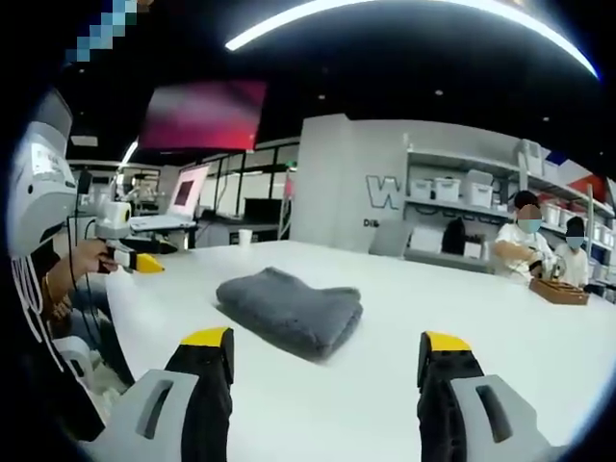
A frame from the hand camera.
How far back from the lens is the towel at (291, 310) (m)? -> 0.31 metres.
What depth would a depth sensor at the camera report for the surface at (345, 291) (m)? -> 0.39 metres.
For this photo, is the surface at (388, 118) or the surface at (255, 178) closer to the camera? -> The surface at (388, 118).
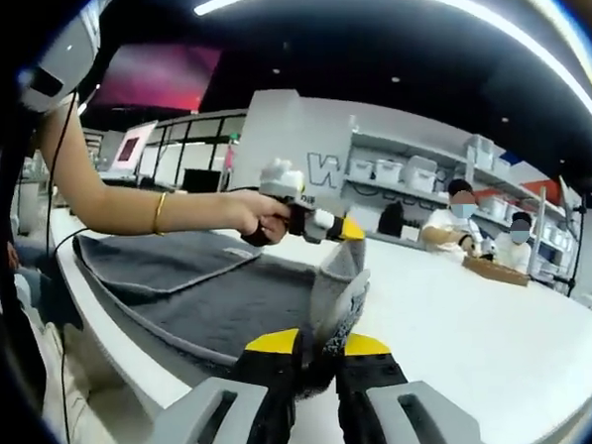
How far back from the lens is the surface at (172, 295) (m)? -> 0.19 metres.
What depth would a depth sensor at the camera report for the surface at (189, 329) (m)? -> 0.14 metres.
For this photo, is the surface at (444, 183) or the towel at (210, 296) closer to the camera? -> The towel at (210, 296).
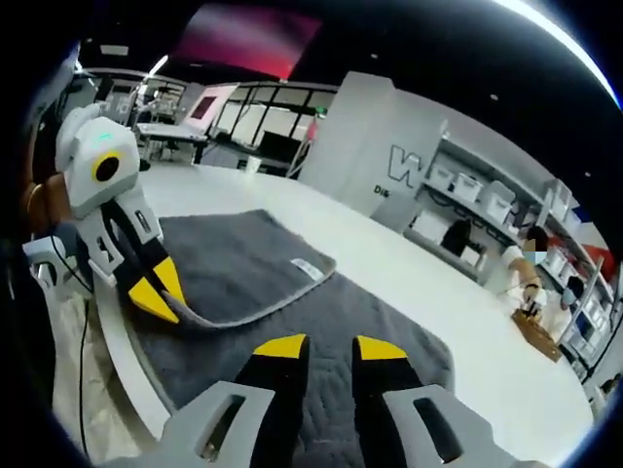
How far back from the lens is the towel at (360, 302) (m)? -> 0.31 metres.
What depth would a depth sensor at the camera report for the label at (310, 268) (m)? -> 0.34 metres.
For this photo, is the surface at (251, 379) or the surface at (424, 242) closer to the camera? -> The surface at (251, 379).
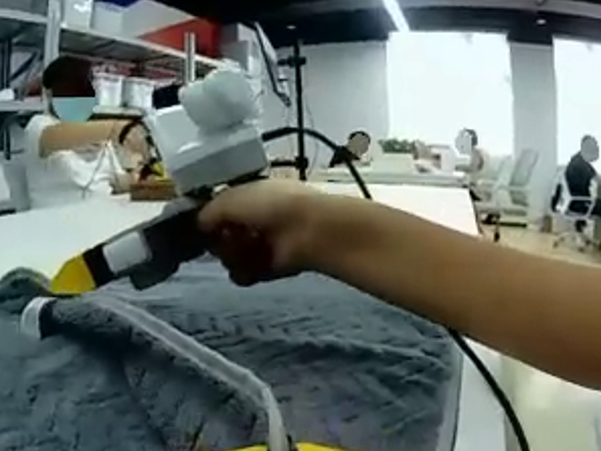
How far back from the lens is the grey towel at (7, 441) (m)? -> 0.14 metres.
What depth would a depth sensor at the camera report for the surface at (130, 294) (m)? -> 0.37 metres.
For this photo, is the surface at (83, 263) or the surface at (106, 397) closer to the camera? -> The surface at (106, 397).
